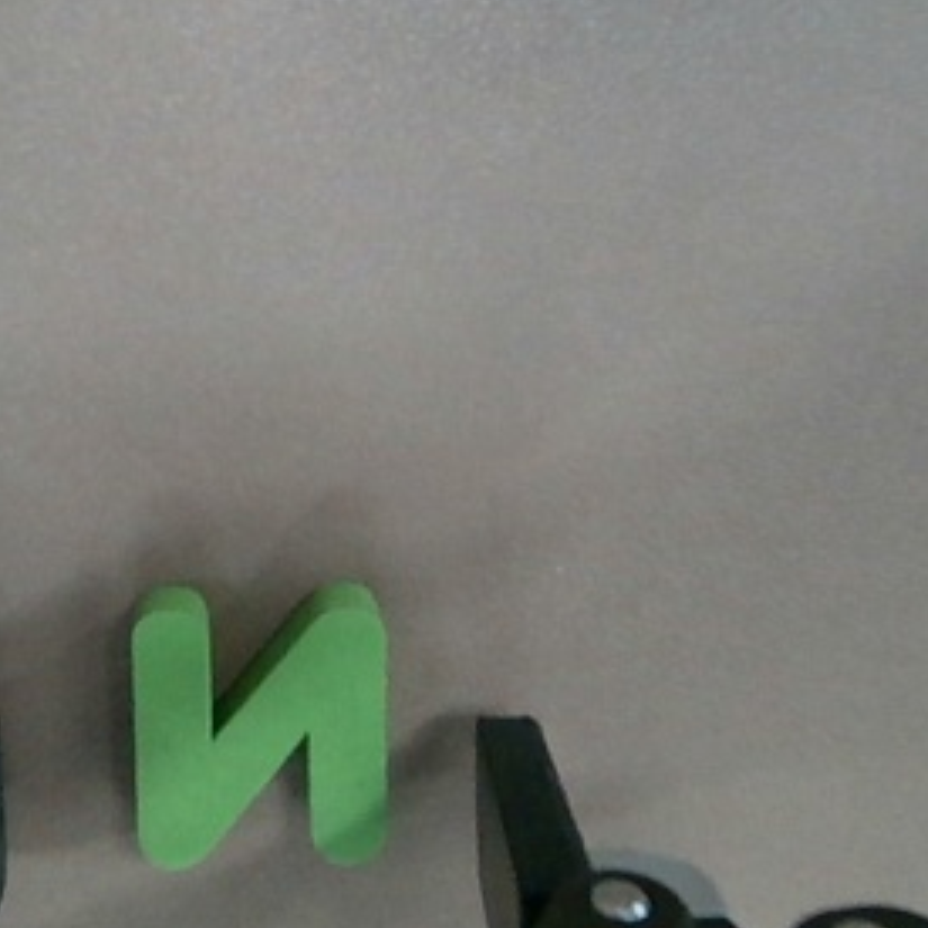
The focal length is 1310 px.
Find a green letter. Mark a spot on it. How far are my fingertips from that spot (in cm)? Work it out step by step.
Where the fingertips would meet: pixel (235, 778), depth ≈ 16.4 cm
Green letter: pixel (318, 683), depth ≈ 15.1 cm
Forward = object depth - fingertip depth = 15.1 - 16.4 = -1.3 cm
Right of the fingertips ≈ 1.1 cm
Down from the fingertips ≈ -1.6 cm
Total distance = √(forward² + right² + down²) = √((-1.3)² + 1.1² + (-1.6)²) = 2.3 cm
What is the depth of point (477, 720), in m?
0.162
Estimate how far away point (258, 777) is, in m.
0.152
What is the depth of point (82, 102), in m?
0.152
